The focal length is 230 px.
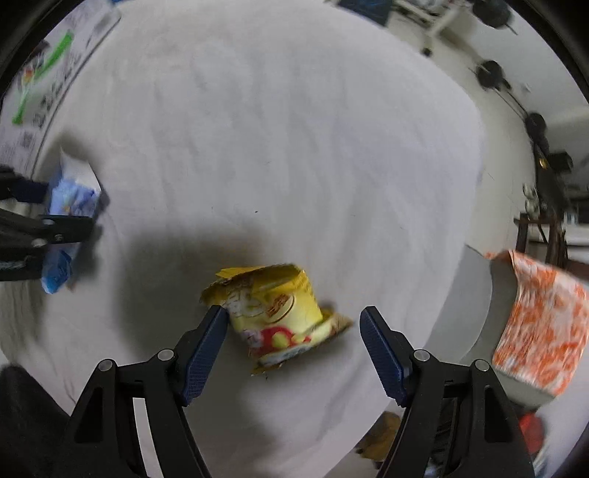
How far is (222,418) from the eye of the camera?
0.477 ft

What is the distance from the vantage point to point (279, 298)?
0.110 meters

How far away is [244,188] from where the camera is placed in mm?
132

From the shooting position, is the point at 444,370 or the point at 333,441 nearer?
the point at 444,370

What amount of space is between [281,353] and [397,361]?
0.195 feet

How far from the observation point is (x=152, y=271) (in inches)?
5.16

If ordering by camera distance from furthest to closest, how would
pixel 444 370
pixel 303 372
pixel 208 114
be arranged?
1. pixel 303 372
2. pixel 208 114
3. pixel 444 370

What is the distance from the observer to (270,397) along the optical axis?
0.147 m

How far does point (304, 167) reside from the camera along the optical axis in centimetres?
13.4

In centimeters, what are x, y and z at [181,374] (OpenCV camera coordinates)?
(-4.1, 4.6, 6.7)

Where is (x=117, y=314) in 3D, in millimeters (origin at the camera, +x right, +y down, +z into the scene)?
(-134, 50, 130)

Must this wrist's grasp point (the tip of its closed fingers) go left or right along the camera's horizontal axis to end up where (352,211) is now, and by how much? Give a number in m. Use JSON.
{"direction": "right", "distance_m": 0.037}

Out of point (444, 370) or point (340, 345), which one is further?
point (340, 345)

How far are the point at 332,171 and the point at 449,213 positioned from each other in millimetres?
105

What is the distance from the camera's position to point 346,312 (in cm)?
14.6

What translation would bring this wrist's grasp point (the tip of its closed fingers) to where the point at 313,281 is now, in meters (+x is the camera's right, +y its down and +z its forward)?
(0.012, -0.016, 0.012)

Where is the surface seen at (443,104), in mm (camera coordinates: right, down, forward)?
(139, -133, 141)

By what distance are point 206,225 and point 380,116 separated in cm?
14.3

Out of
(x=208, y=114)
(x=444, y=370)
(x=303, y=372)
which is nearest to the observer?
(x=444, y=370)

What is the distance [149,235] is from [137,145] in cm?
6.7

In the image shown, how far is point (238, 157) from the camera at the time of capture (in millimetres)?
130

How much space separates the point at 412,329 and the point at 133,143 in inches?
10.17

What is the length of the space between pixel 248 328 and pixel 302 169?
97mm

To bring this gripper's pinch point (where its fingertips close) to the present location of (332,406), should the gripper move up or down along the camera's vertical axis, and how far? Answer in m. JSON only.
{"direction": "down", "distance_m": 0.095}

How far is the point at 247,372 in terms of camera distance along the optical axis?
142 mm

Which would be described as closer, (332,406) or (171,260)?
(171,260)

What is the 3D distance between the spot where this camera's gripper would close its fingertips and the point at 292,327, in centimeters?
2.0
